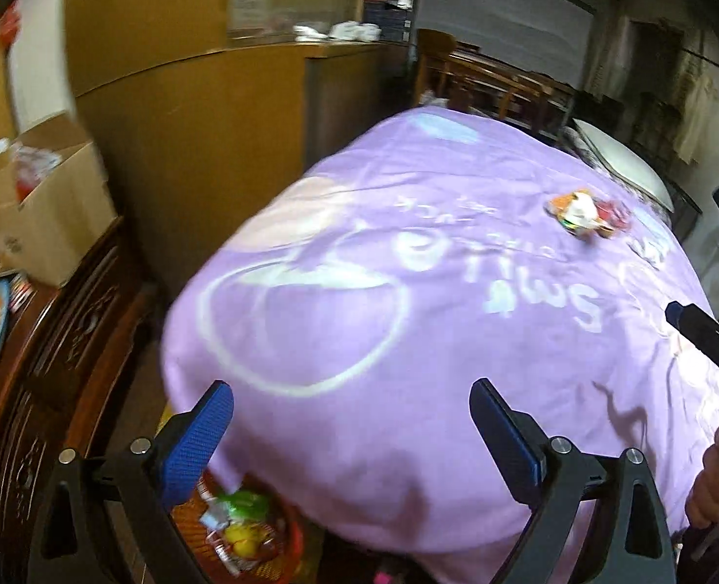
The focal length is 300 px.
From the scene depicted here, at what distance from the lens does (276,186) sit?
1.465 feet

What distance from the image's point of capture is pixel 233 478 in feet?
0.774

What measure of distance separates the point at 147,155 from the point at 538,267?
2.091ft

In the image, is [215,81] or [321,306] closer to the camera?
[321,306]

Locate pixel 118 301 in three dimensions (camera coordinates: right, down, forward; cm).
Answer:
(-51.5, 1.7, 49.4)

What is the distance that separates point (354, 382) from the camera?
191 millimetres

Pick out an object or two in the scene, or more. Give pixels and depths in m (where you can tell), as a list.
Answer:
- cardboard box [44, 221]
- white pillow [625, 157]
- red-orange basket [273, 568]
- purple blanket [400, 358]: 0.206 m
- dark carved wooden cabinet [58, 367]

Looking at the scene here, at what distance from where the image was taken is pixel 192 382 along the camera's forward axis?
0.202 meters

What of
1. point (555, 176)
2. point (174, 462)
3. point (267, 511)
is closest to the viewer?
point (174, 462)

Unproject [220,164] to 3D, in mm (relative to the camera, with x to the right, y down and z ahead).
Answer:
(-225, -210, 422)

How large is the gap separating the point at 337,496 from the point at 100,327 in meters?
0.582

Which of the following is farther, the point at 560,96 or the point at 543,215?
the point at 560,96

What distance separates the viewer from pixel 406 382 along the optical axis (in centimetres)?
19.5

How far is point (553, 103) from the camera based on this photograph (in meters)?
2.345

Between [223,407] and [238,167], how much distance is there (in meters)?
0.432

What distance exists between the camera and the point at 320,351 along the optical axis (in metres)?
0.203

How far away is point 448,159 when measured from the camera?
0.426 meters

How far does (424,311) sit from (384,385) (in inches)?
2.76
